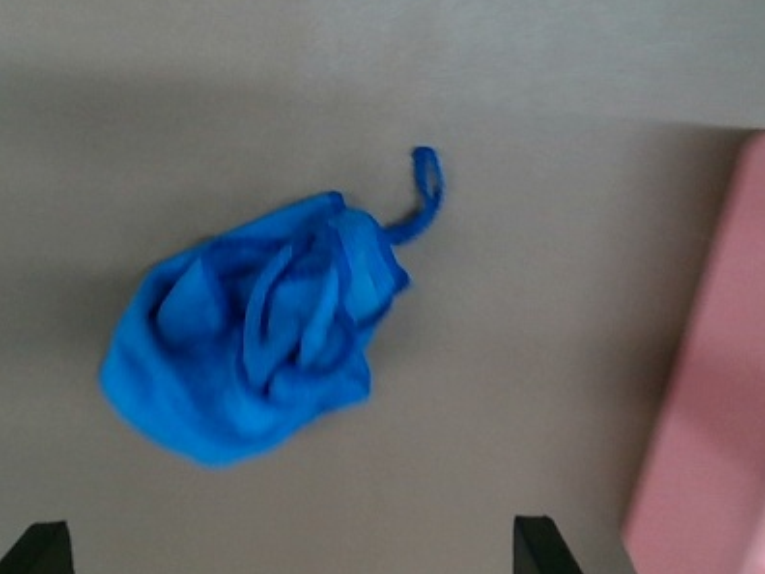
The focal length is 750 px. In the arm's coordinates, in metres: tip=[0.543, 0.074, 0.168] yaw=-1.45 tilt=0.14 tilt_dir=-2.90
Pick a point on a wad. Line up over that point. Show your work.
Wad: pixel (252, 335)
Going straight down, the gripper lands at: (305, 328)
Error right in the image: about -0.020 m
Error up in the image: about -0.003 m
Image right, in the arm's axes = (cos(yaw), sin(yaw)) = (cos(-1.45), sin(-1.45)) = (0.121, -0.993)
Image up, in the arm's axes = (-sin(yaw), cos(yaw)) = (0.993, 0.121)
Move = error right * image right + error up * image up = -0.020 * (0.121, -0.993) + (-0.003) * (0.993, 0.121) = (-0.005, 0.019) m
New position = tip + move = (0.543, 0.074) + (-0.005, 0.019) = (0.538, 0.093) m
Distance to move = sqrt((-0.005)^2 + 0.019^2) = 0.01965 m
Lined up before moving (within 0.02 m)? 0.01965 < 0.02, so yes
